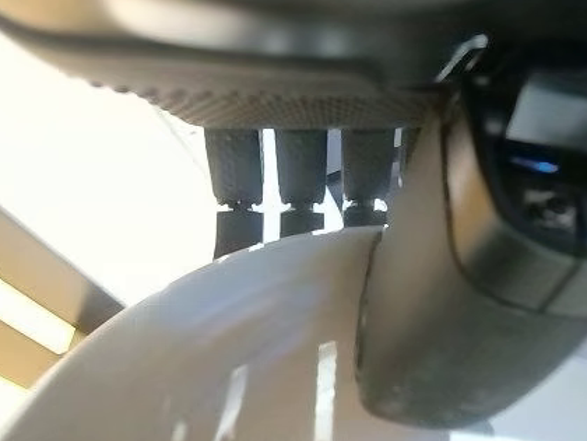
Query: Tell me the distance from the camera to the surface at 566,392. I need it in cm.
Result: 9.5
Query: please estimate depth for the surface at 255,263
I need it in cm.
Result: 9.5
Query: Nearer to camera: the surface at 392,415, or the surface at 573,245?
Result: surface at 573,245
